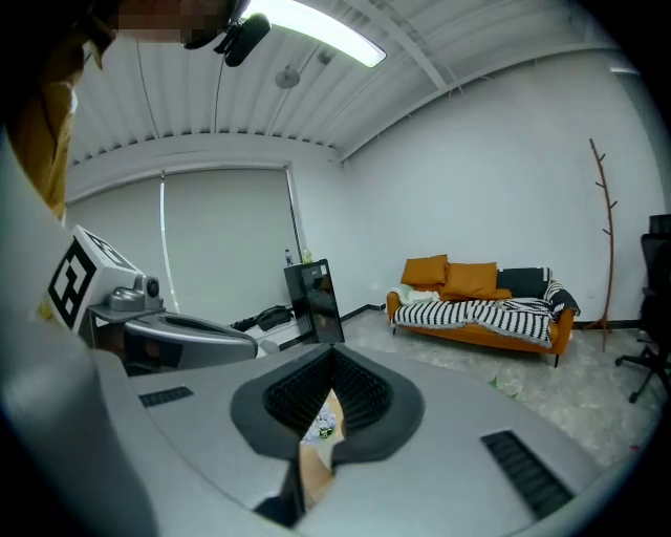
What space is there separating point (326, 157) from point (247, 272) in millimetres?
2232

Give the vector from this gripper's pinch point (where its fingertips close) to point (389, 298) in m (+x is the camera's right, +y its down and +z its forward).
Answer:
(0.654, 0.308, 1.633)

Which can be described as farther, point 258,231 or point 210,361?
point 258,231

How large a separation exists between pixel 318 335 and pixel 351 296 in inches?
42.36

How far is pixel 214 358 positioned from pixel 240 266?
7.013 feet

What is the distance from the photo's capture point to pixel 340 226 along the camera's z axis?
2501mm

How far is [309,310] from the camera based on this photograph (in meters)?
1.64

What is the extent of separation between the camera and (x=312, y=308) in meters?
1.67

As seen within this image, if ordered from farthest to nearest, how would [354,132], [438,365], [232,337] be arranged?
[354,132]
[438,365]
[232,337]

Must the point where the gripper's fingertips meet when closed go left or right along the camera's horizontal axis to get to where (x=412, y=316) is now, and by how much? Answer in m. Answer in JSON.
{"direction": "right", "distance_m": 0.825}

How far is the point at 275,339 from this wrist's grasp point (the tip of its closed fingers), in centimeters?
212.1

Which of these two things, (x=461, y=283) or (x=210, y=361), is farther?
(x=461, y=283)

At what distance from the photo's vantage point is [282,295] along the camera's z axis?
2218 millimetres

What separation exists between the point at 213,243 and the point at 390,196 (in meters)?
2.46

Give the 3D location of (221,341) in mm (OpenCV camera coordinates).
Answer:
(-85, 57, 100)

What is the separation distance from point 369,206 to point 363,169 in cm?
63.4

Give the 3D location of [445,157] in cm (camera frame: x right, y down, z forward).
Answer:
(128.5, -125.1, 138.1)

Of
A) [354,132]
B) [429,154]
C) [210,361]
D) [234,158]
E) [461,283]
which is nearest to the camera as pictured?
[210,361]

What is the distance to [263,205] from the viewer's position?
2.10 meters

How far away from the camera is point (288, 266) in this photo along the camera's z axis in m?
1.73

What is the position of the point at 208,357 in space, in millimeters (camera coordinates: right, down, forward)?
(-92, 67, 90)

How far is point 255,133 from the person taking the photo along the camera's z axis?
1.70 metres

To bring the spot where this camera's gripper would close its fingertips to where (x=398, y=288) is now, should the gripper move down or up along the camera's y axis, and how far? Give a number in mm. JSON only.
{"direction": "down", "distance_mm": 200}

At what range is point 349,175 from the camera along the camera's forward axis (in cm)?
257.9

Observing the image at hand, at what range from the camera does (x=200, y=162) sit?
4.777ft

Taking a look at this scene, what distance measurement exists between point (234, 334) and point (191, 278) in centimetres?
214.0

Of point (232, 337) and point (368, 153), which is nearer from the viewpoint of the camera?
point (232, 337)
